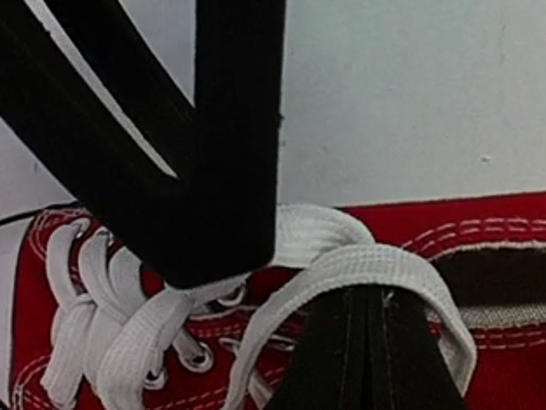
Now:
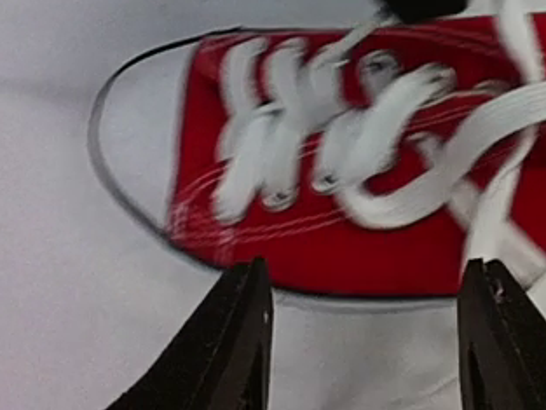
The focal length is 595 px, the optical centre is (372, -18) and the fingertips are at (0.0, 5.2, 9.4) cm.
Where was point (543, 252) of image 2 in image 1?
out of view
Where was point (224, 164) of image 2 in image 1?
[50, 353]
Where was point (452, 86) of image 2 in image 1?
[239, 298]
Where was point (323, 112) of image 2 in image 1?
[131, 309]
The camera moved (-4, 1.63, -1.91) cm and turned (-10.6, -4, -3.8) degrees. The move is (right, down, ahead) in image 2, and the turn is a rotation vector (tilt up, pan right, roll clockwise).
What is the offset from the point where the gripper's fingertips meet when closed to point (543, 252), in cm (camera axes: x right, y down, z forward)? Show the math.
In image 1: out of view, so can't triangulate
Depth by eye: about 12.4 cm
Right of the camera: about 4.0 cm
Down from the camera: about 6.2 cm
From the fingertips = (right, down, depth) - fingertips = (4.0, 6.2, 12.4) - (0.0, 5.2, 9.4) = (4.0, 1.0, 3.0) cm
Between the fingers? no
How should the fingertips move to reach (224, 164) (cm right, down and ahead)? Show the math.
In image 1: (50, 353)
Lens distortion: too large to triangulate
Depth by eye: about 16.6 cm
Right of the camera: about -4.4 cm
Down from the camera: about 5.4 cm
From the fingertips = (right, down, depth) - fingertips = (-4.4, 5.4, 16.6) - (0.0, 5.2, 9.4) = (-4.4, 0.2, 7.2) cm
Between the fingers? no
